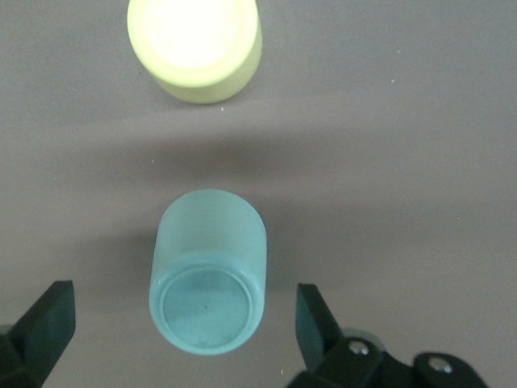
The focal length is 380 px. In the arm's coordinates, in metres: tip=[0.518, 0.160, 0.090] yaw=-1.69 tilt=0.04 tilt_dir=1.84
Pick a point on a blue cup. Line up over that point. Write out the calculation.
Blue cup: pixel (208, 275)
Where the gripper would land: (192, 277)
Gap right in the image ≈ 0.008 m
Gap up in the image ≈ 0.002 m
Image right, in the arm's axes = (cos(yaw), sin(yaw)) = (cos(-1.69), sin(-1.69)) = (-0.119, -0.993)
Image up, in the arm's axes = (-sin(yaw), cos(yaw)) = (0.993, -0.119)
Move = gap right × image right + gap up × image up = 0.008 × (-0.119, -0.993) + 0.002 × (0.993, -0.119) = (0.001, -0.008) m
Goal = tip + move = (0.518, 0.160) + (0.001, -0.008) = (0.519, 0.152) m
Length of the move = √(0.001² + (-0.008)²) = 0.008 m
Lined up already (within 0.02 m)? 0.008 < 0.02, so yes
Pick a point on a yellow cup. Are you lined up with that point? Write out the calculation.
Yellow cup: pixel (193, 19)
Where the gripper would land: (192, 277)
Gap right in the image ≈ 0.003 m
Gap up in the image ≈ 0.117 m
Image right, in the arm's axes = (cos(yaw), sin(yaw)) = (cos(-1.69), sin(-1.69)) = (-0.119, -0.993)
Image up, in the arm's axes = (-sin(yaw), cos(yaw)) = (0.993, -0.119)
Move = gap right × image right + gap up × image up = 0.003 × (-0.119, -0.993) + 0.117 × (0.993, -0.119) = (0.116, -0.017) m
Goal = tip + move = (0.518, 0.160) + (0.116, -0.017) = (0.634, 0.143) m
Length of the move = √(0.116² + (-0.017)²) = 0.117 m
Lined up (within 0.02 m)? 0.117 ≥ 0.02, so no
